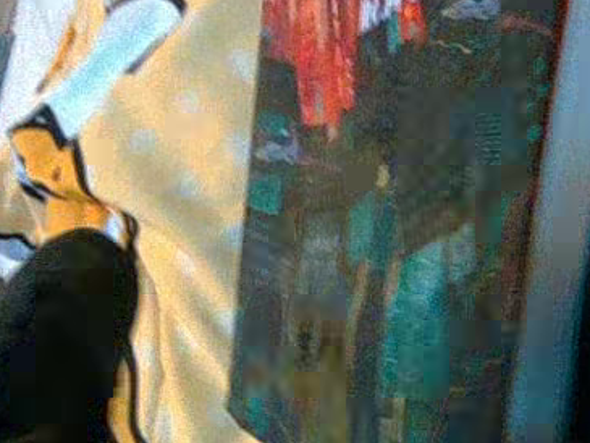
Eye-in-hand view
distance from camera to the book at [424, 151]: 12 centimetres
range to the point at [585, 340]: 8 centimetres
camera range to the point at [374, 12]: 15 centimetres
